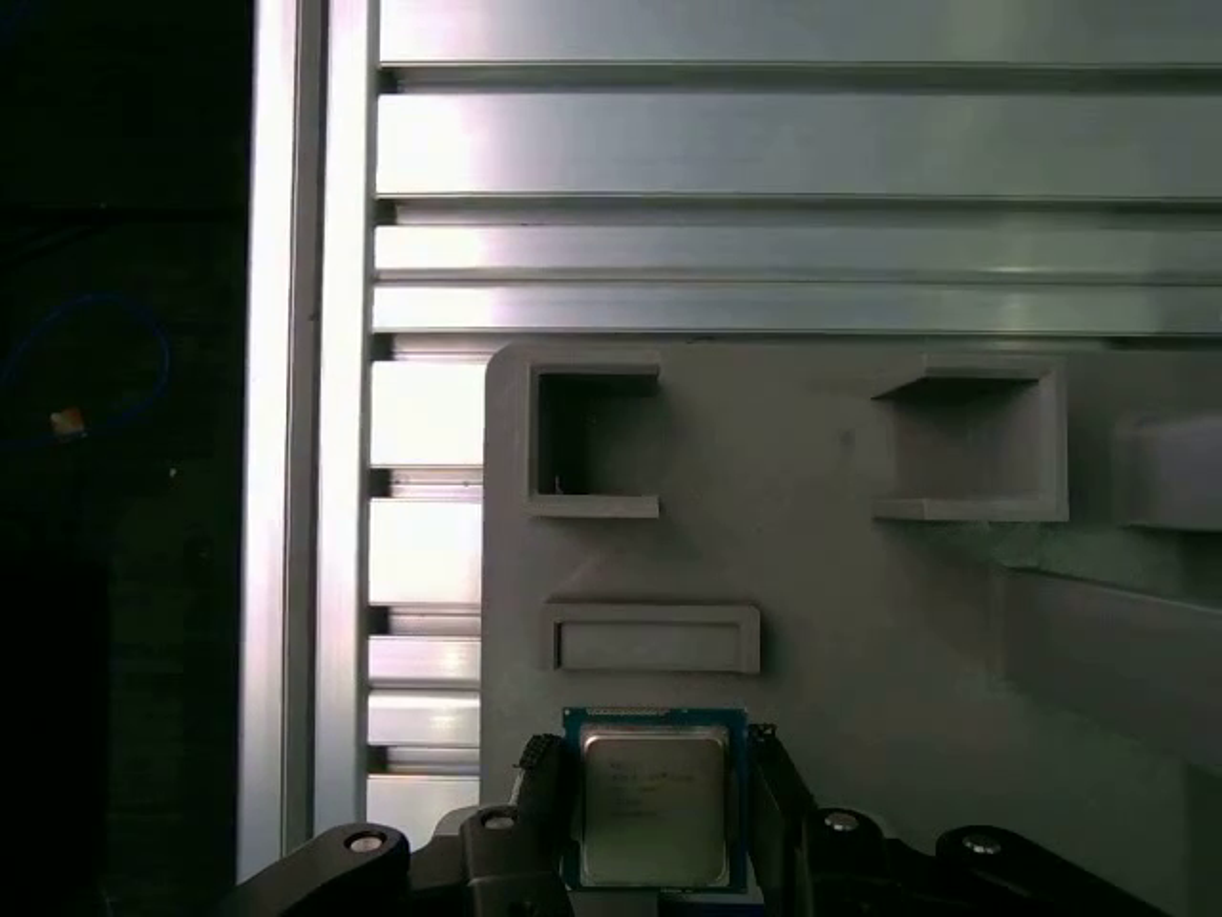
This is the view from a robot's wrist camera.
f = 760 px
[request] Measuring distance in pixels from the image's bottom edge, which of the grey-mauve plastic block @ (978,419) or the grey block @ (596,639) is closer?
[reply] the grey block
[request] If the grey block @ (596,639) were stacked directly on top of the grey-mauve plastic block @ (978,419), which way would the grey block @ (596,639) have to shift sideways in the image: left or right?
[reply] right
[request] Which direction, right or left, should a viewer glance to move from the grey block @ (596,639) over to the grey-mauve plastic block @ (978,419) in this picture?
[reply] right
